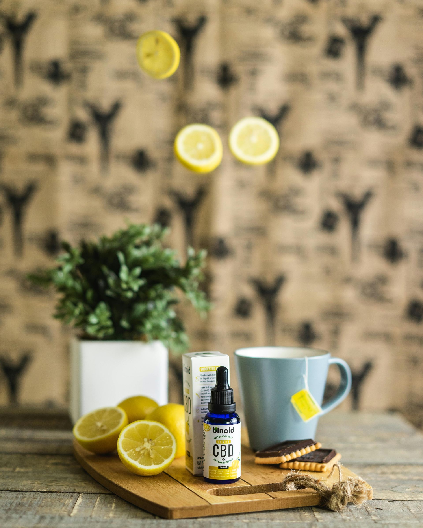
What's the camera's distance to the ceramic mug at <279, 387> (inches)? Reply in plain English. The ceramic mug at <279, 387> is at a depth of 29.5 in.
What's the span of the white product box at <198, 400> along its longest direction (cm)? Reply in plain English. In real life, the white product box at <198, 400> is about 11.2 cm long.
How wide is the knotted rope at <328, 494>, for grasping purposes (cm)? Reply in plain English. From the image, the width of the knotted rope at <328, 494> is estimated at 3.7 cm.
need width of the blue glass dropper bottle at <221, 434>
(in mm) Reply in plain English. The estimated width of the blue glass dropper bottle at <221, 434> is 33 mm.
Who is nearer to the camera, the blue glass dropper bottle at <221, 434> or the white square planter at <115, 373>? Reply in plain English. Of the blue glass dropper bottle at <221, 434> and the white square planter at <115, 373>, nearest the camera position is the blue glass dropper bottle.
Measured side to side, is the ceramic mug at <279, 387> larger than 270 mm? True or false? False
